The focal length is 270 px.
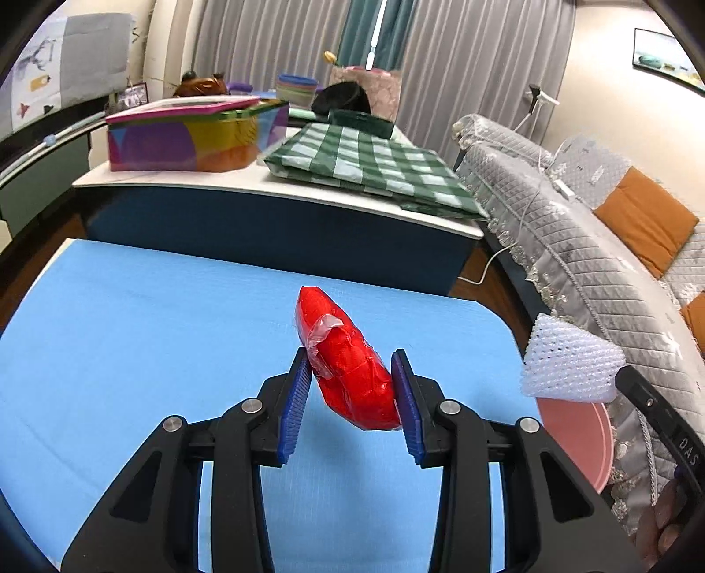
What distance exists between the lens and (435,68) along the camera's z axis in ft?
4.686

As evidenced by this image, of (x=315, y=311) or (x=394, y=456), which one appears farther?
(x=394, y=456)

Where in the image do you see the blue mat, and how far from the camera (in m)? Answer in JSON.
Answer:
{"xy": [132, 331], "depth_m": 0.208}

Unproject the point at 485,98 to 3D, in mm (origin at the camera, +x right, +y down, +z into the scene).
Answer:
(1031, -1471, 1543)

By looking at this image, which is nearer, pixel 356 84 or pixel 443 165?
pixel 443 165

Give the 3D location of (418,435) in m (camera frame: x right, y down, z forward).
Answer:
(0.018, 0.041, 0.066)

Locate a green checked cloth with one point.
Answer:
(366, 163)

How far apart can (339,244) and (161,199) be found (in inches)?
8.94

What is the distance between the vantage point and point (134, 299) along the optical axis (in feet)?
0.769

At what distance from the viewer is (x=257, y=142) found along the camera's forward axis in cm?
30.9

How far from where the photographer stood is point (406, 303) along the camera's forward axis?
323 mm

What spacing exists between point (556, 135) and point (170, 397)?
2554 millimetres

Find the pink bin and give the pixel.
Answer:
[577,437]

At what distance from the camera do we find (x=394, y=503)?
0.519 feet

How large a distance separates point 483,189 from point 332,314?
1333 millimetres

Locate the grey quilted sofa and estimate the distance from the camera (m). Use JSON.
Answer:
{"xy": [573, 247], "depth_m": 0.599}

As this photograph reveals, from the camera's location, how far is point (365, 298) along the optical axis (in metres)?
0.315

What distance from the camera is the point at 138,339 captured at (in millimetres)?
205

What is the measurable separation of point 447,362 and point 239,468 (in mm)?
259

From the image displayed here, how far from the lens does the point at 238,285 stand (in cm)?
28.7

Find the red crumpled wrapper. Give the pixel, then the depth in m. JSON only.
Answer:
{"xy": [348, 366], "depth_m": 0.100}

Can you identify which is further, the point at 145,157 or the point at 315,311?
the point at 145,157

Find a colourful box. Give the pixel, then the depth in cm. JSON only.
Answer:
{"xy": [185, 141], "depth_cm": 24.1}
